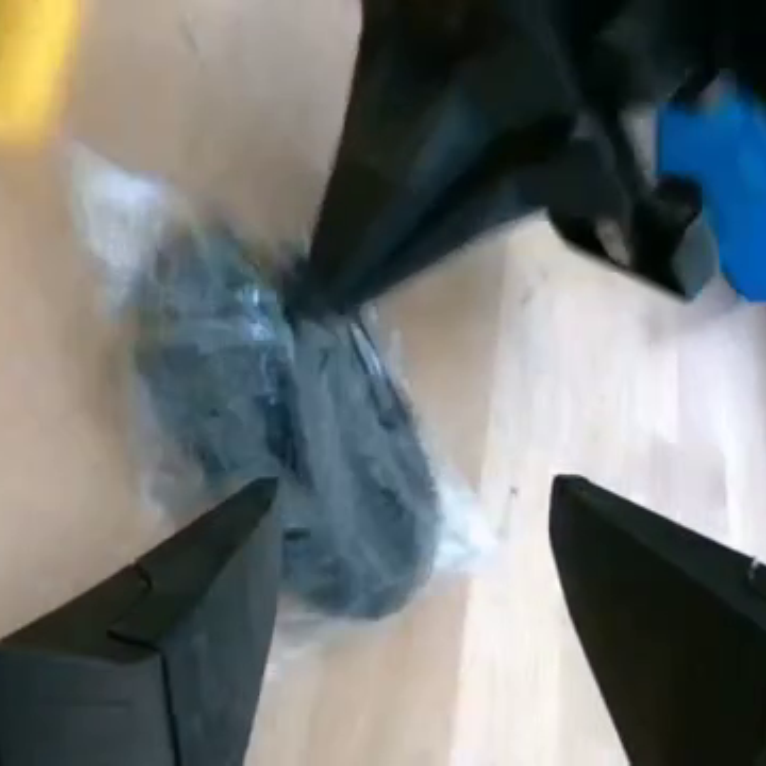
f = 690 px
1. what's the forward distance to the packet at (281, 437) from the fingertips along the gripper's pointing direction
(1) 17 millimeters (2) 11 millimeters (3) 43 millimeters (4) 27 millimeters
3
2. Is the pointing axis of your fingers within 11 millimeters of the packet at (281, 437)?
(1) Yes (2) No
2
